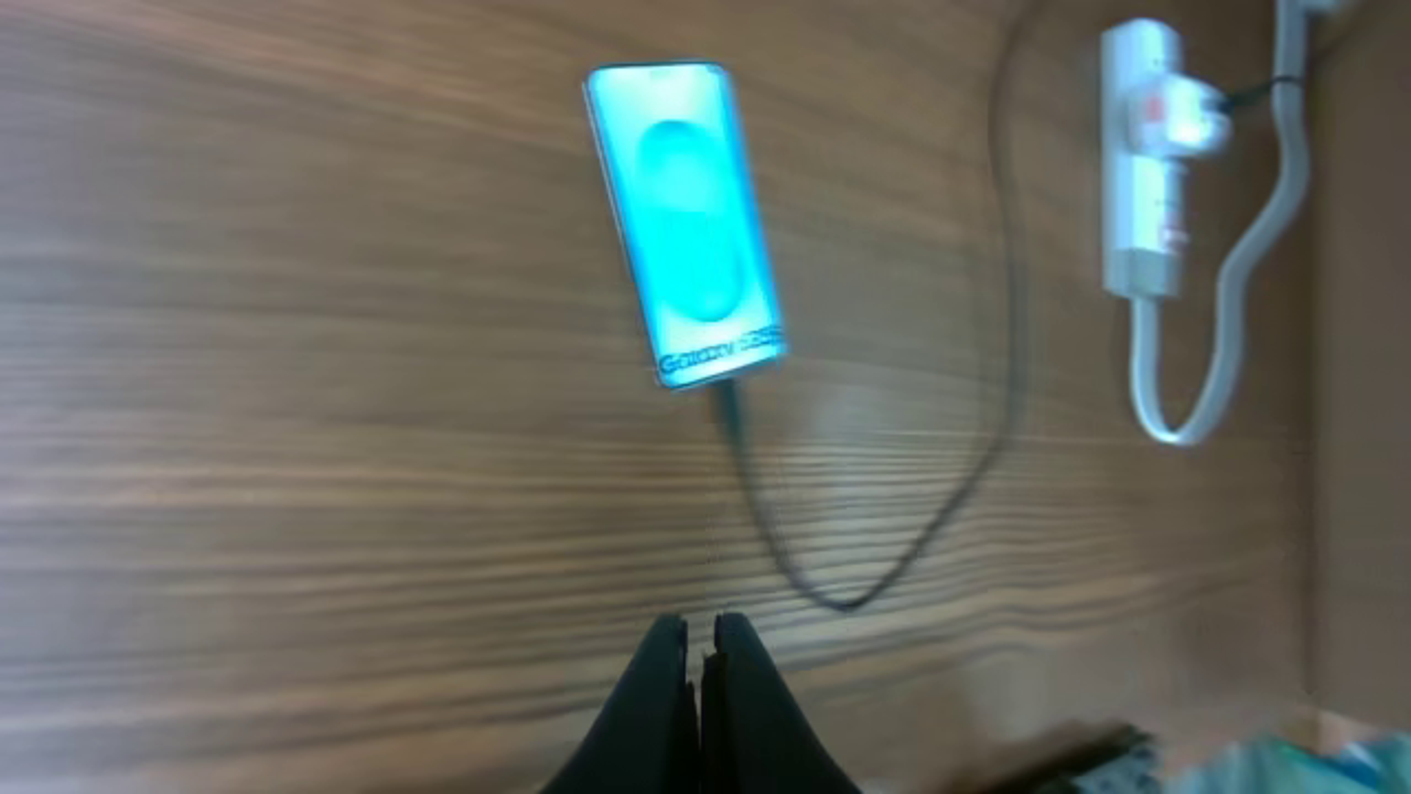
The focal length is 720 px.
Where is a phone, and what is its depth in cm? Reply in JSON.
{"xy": [669, 133], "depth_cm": 32.4}
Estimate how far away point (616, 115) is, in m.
0.311
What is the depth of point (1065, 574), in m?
0.508
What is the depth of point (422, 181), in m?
0.275
